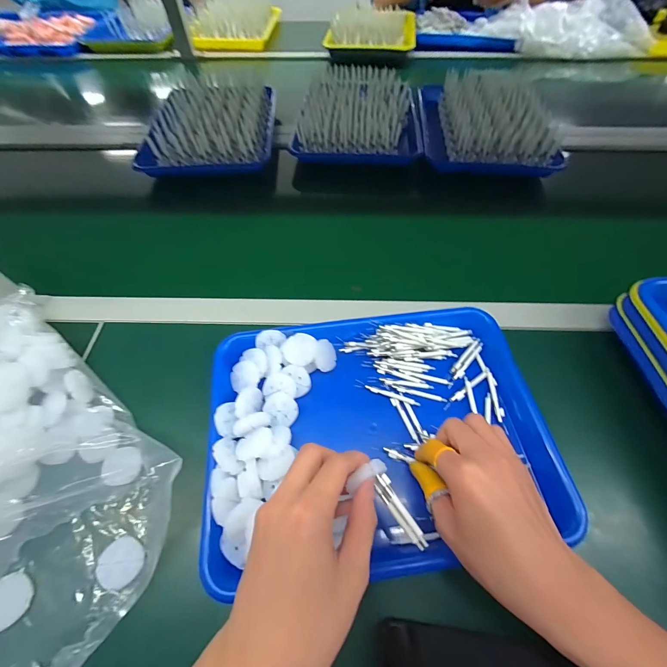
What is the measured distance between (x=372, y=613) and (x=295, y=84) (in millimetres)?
1036

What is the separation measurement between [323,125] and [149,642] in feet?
2.296

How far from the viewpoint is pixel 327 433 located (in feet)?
1.083

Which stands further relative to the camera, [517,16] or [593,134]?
[593,134]

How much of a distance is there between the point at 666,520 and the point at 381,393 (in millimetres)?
305

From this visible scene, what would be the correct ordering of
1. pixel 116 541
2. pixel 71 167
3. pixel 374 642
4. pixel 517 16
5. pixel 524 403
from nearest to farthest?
pixel 374 642, pixel 116 541, pixel 524 403, pixel 517 16, pixel 71 167

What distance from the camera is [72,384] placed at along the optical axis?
1.103 feet

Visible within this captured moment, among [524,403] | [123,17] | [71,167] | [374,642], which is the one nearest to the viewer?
[374,642]

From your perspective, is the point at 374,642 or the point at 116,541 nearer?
the point at 374,642

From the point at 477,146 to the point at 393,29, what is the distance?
55.8 centimetres

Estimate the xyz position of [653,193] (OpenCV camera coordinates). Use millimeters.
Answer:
(1240, -542, 1239)

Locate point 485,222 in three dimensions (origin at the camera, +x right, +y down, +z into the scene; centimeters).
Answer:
(33.8, -24.8, 71.1)

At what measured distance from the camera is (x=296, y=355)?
1.138 ft

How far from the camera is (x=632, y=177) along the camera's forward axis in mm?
1287

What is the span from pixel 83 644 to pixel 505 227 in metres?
0.878

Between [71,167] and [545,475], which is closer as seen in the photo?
[545,475]

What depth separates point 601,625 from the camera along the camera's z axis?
0.192m

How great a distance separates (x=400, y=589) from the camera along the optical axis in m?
0.276

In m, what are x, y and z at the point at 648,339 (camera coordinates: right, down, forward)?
(0.328, 0.006, 0.333)

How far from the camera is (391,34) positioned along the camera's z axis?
2.717 feet

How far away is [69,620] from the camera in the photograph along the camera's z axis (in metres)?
0.260

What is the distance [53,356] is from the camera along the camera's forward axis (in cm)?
35.4

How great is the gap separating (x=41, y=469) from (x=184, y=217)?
0.556m
